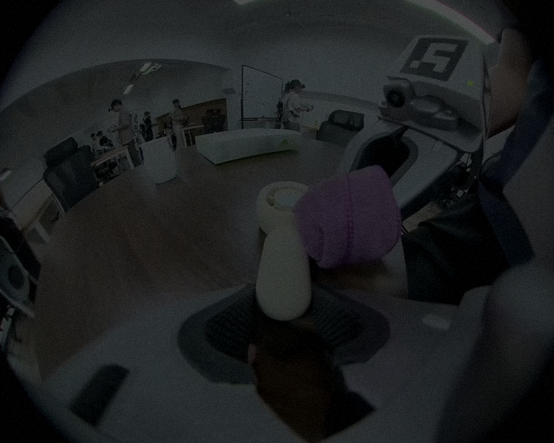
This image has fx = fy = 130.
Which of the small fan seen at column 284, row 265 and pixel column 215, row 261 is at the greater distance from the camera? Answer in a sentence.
Of the small fan seen at column 284, row 265 and pixel column 215, row 261, the one with the larger depth is pixel column 215, row 261.
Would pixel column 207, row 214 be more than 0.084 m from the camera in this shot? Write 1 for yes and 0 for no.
1
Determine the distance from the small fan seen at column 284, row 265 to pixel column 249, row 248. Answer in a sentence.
The straight-line distance between the small fan seen at column 284, row 265 and pixel column 249, row 248 is 0.058 m.
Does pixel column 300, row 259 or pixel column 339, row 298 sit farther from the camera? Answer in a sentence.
Between pixel column 339, row 298 and pixel column 300, row 259, the one that lies farther from the camera is pixel column 300, row 259.
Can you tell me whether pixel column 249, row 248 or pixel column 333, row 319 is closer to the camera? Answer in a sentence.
Between pixel column 249, row 248 and pixel column 333, row 319, the one that comes first in depth is pixel column 333, row 319.
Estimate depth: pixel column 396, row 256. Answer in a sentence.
From where the picture was taken, pixel column 396, row 256 is about 0.134 m away.
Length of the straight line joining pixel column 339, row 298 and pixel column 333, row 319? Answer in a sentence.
Measured in 3D, the distance from pixel column 339, row 298 to pixel column 333, row 319 is 0.013 m.
